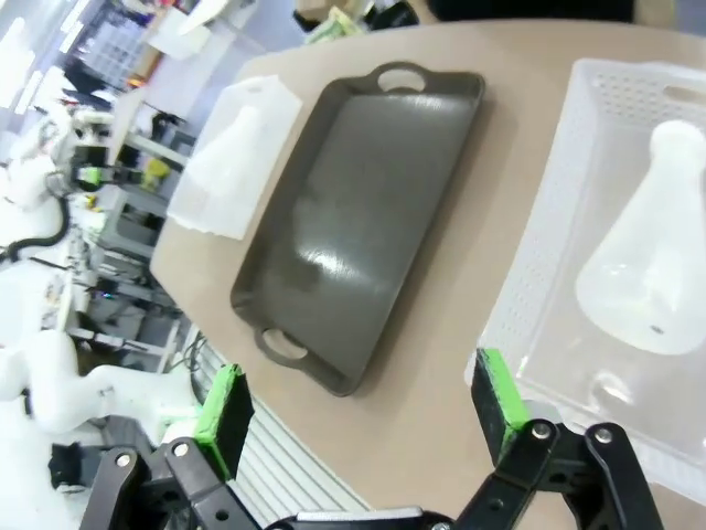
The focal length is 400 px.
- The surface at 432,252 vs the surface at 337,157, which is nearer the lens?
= surface at 432,252
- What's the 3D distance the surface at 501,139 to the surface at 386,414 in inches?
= 12.3
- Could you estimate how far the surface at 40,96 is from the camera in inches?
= 160.8
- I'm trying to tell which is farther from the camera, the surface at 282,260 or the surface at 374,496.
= surface at 282,260
